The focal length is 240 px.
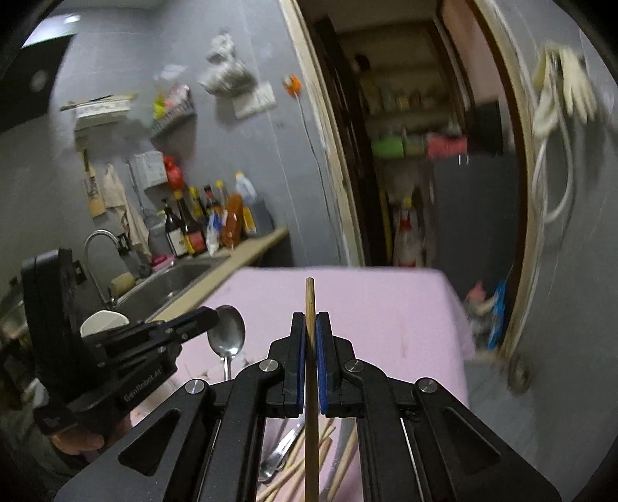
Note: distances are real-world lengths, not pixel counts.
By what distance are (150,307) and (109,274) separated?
220mm

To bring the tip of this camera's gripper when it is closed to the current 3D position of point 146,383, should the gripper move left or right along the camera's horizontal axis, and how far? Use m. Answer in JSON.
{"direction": "left", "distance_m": 0.096}

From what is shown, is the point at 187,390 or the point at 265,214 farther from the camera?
the point at 265,214

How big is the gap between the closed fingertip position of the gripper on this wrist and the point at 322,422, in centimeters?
14.0

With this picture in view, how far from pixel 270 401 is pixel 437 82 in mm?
2122

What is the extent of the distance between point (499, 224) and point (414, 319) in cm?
96.9

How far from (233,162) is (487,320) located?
4.364 feet

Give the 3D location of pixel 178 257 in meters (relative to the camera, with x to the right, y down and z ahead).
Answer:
(-0.521, -0.001, 0.869)

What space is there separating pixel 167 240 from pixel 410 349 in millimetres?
963

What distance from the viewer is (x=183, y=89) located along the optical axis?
700 mm

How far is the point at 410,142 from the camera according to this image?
1519mm

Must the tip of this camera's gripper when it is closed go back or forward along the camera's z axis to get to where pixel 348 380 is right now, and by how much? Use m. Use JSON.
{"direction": "back", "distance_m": 0.053}

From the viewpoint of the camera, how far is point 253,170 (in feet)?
2.668

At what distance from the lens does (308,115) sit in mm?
663

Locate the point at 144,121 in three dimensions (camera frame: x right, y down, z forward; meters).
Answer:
(-0.738, -0.619, 0.759)

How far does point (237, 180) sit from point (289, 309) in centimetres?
57.9

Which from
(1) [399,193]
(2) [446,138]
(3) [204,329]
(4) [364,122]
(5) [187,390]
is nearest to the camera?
(5) [187,390]

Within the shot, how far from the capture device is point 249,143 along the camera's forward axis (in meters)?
0.770

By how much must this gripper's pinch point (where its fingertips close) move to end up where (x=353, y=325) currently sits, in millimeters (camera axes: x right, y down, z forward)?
(64, 57, 185)

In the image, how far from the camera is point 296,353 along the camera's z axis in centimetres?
8.8

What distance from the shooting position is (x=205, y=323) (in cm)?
17.6

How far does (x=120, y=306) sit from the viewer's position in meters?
0.611

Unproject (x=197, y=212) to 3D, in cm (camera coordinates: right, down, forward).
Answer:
(-42.8, -17.6, 85.7)

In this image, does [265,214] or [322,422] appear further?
[265,214]

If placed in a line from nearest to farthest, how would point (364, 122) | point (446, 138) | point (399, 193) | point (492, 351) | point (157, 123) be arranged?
point (157, 123), point (492, 351), point (446, 138), point (364, 122), point (399, 193)

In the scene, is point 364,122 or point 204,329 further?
point 364,122

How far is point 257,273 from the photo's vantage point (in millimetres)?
541
